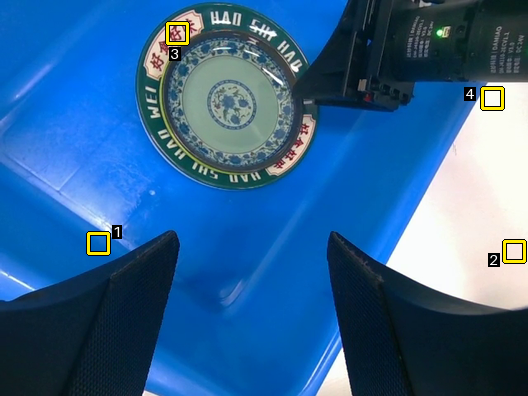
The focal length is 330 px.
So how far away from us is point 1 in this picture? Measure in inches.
12.2 inches
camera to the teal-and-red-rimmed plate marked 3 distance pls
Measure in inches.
12.7 inches
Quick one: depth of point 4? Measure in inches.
21.5 inches
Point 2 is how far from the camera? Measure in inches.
21.5 inches
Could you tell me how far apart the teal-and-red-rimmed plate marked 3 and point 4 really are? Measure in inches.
20.7 inches
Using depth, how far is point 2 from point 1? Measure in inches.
25.0 inches
